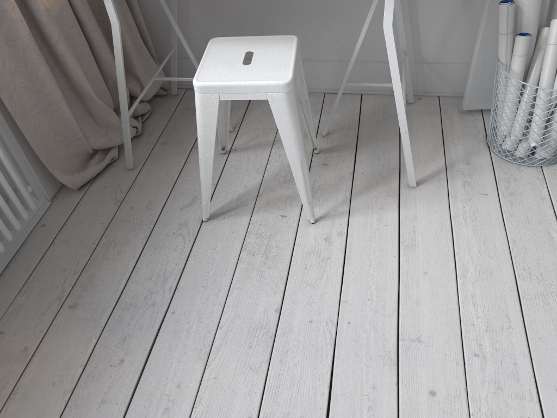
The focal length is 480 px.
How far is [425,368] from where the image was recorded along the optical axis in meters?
1.29

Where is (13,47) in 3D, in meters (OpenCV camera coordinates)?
(-0.84, -0.51, 1.52)

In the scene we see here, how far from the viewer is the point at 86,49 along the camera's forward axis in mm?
1808

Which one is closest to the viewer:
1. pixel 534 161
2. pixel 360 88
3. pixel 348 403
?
pixel 348 403

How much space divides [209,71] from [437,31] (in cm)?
108

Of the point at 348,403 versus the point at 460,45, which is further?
the point at 460,45

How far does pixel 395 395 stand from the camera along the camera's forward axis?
1246mm

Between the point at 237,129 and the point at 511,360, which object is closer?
the point at 511,360

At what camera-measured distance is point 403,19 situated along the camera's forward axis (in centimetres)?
200

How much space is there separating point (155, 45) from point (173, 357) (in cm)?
154

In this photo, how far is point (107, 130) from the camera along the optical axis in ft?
6.49

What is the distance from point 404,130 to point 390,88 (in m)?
0.68

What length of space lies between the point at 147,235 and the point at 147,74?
82 centimetres

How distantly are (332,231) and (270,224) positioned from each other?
0.22 meters

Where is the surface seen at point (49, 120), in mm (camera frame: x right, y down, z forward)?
(-826, -312, 1738)

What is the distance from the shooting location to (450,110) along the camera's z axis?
212 centimetres

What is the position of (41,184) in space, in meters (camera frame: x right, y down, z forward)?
(-0.90, -0.09, 1.83)

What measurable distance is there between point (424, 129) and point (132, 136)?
1246 millimetres

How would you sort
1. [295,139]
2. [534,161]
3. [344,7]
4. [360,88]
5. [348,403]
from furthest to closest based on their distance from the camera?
1. [360,88]
2. [344,7]
3. [534,161]
4. [295,139]
5. [348,403]

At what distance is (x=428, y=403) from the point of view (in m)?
1.23

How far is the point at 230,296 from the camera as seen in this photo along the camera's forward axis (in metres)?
1.51

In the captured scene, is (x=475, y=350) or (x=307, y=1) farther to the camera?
(x=307, y=1)

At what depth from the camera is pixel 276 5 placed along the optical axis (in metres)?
2.05
